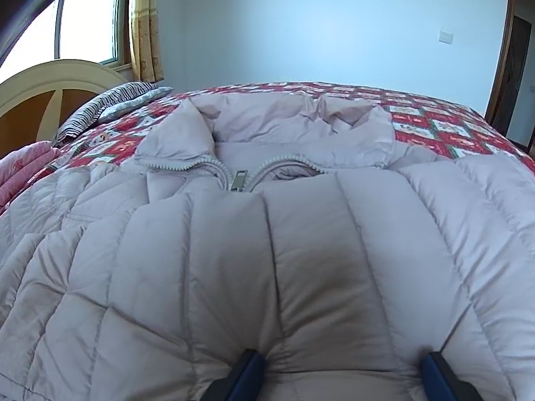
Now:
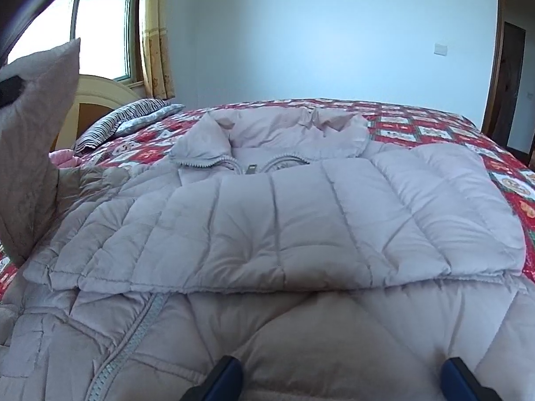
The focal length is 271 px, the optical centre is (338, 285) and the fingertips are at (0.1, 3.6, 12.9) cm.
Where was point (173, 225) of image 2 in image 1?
[127, 300]
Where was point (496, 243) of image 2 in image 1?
out of view
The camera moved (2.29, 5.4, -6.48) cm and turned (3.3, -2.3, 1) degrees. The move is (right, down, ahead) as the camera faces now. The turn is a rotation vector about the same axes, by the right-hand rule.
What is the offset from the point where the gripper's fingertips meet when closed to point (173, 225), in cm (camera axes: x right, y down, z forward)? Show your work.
Same point in image 1: (127, 300)
Lens distortion: too large to triangulate
Estimated depth ≈ 16.9 cm
Right of the camera ≈ -12.1 cm
Down from the camera ≈ -4.4 cm
From the fingertips = (right, down, depth) - fingertips = (-12.1, -4.4, 16.9) - (0.1, 3.6, 12.9) = (-12.2, -8.0, 4.0) cm
Between the fingers? no
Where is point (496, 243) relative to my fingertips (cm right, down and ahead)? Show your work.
Same point in image 1: out of view, so can't triangulate
Estimated depth ≈ 14.9 cm
Right of the camera ≈ 10.0 cm
Down from the camera ≈ -2.7 cm
From the fingertips = (right, down, depth) - fingertips = (10.0, -2.7, 14.9) - (0.1, 3.6, 12.9) = (9.9, -6.3, 2.0) cm
Between the fingers? no
